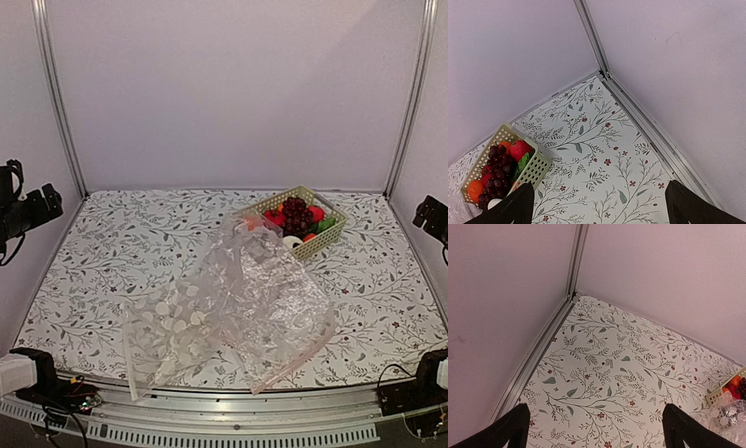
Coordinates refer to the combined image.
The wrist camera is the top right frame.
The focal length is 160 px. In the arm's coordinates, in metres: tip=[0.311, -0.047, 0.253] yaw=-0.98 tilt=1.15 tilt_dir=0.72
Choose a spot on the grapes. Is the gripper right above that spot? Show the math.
Grapes: pixel (496, 168)
Spot straight below the gripper: (634, 210)
Gap right in the image ≈ -0.331 m
Gap up in the image ≈ 0.090 m
Image right, in the arm's axes = (cos(yaw), sin(yaw)) = (cos(-0.98), sin(-0.98)) = (0.557, -0.830)
Image up, in the arm's axes = (-sin(yaw), cos(yaw)) = (0.830, 0.557)
Move = gap right · image right + gap up · image up = -0.331 · (0.557, -0.830) + 0.090 · (0.830, 0.557) = (-0.110, 0.325) m
Goal = tip + move = (0.311, -0.047) + (-0.110, 0.325) = (0.201, 0.278) m
Length of the move = √((-0.110)² + 0.325²) = 0.343 m
Lined up (within 0.02 m)? 0.343 ≥ 0.02, so no
